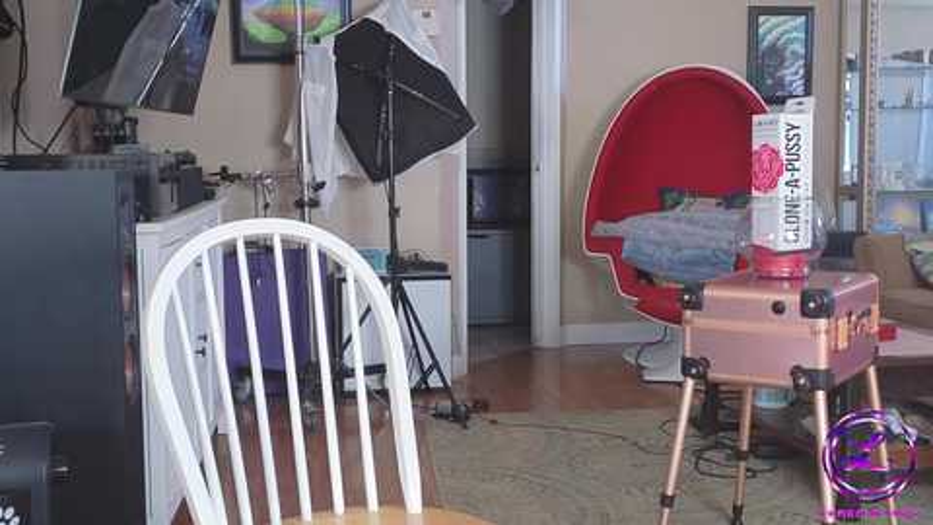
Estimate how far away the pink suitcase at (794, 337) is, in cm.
190.3
